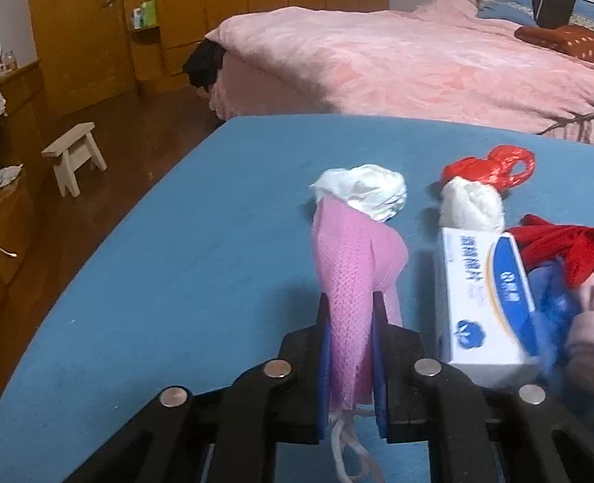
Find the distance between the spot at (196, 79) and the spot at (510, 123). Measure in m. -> 1.552 meters
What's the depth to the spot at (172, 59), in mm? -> 2440 millimeters
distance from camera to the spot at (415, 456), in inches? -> 5.3 inches
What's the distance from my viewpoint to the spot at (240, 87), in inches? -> 45.9 inches
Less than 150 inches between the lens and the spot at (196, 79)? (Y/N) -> Y
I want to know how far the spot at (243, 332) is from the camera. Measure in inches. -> 8.1 inches
